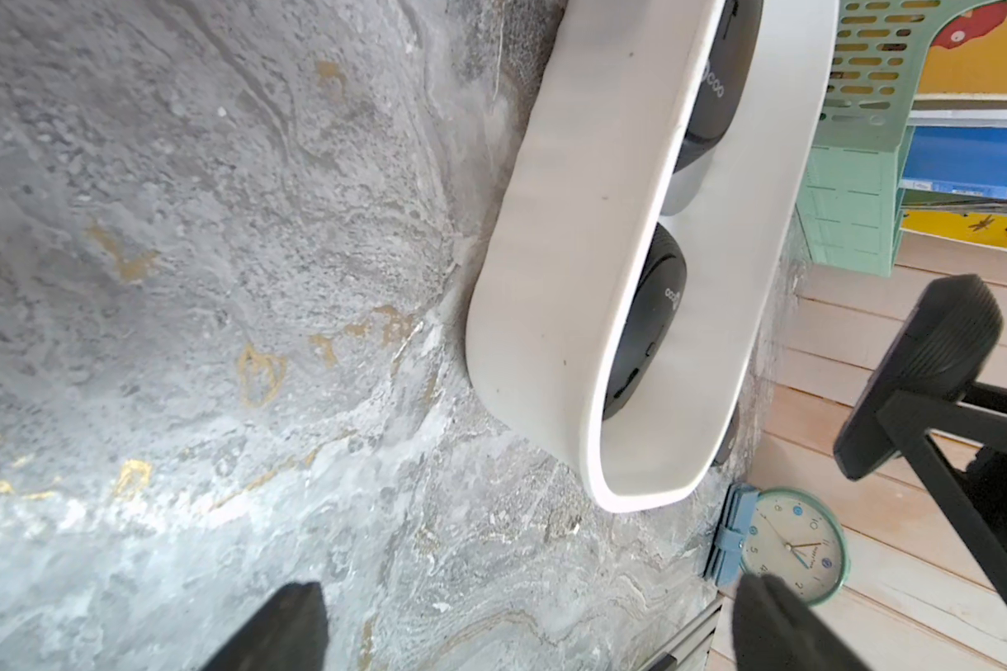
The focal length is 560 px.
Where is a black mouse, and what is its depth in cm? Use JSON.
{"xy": [661, 283], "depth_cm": 25.7}
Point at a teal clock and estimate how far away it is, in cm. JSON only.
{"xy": [793, 545], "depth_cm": 65.1}
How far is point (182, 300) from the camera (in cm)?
12.4
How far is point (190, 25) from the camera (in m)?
0.114
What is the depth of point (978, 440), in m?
0.206
